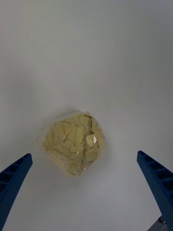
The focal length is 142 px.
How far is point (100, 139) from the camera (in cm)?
14.0
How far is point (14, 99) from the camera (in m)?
0.187
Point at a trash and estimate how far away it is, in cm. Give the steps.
Position in the image: (74, 142)
Endpoints: (54, 161), (95, 120)
Apparent size = sqrt((95 - 54)**2 + (161 - 120)**2) = 58 px
Physical size ~ 5.8 cm
Distance from the camera = focal length * physical size / apparent size = 142 * 5.8 / 58 = 14.2 cm
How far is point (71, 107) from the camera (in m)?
0.196
